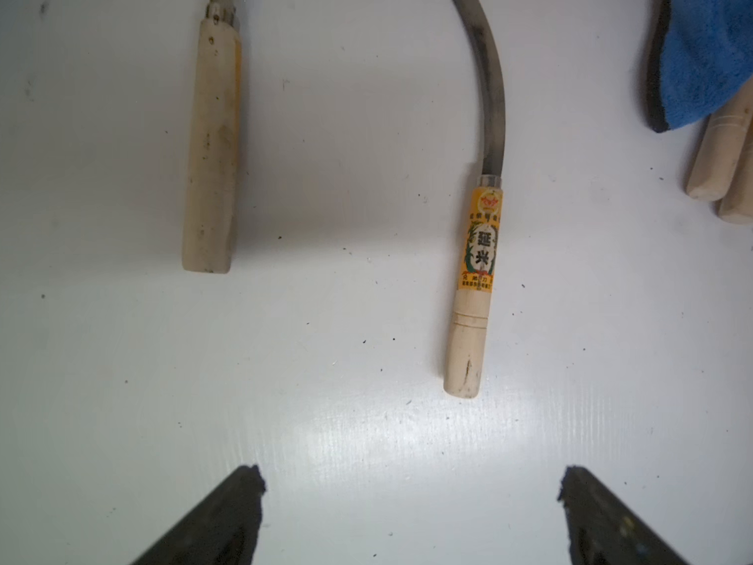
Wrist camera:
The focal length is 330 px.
Quick one: fingertip distance to the worn yellow paper label?
1. 7 cm
2. 14 cm
3. 27 cm
2

distance left right from fingers to the blue rag?
1. left by 19 cm
2. right by 19 cm
2

how far ahead along the gripper direction is the blue rag
1. 20 cm
2. 108 cm
3. 61 cm
4. 35 cm
1

How much higher or lower than the tool line is the blue rag, as seen by the wrist camera?
1. down by 13 cm
2. up by 13 cm
2

